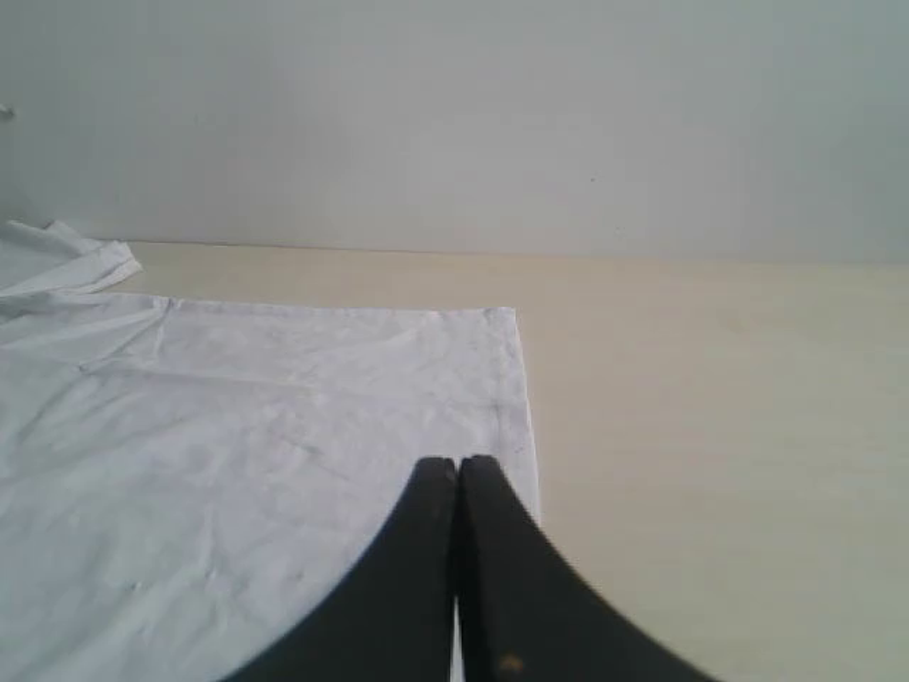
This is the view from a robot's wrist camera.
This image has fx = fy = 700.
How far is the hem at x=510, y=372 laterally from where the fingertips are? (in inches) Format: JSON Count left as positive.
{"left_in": -1.8}
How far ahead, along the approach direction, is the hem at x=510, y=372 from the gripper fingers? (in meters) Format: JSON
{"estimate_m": 0.358}
